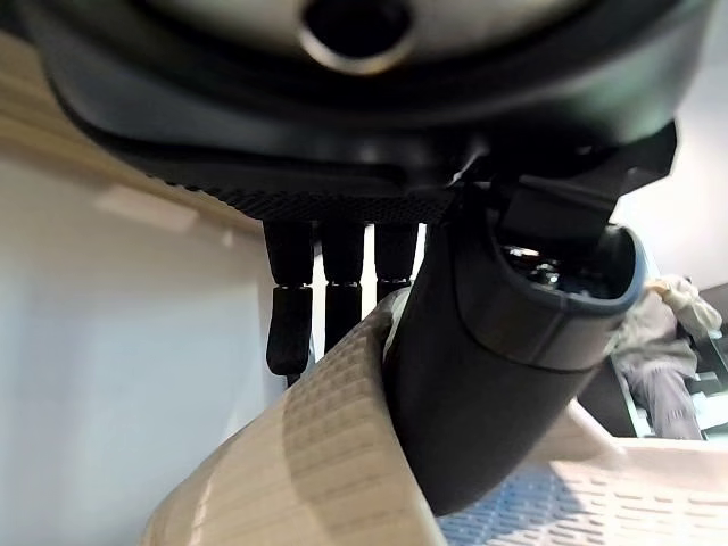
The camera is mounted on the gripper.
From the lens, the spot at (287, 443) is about 3.2 inches away.
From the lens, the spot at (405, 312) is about 3.1 inches away.
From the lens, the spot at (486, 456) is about 3.1 inches away.
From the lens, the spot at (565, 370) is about 2.4 inches away.
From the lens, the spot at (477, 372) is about 2.5 inches away.
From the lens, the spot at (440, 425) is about 2.9 inches away.
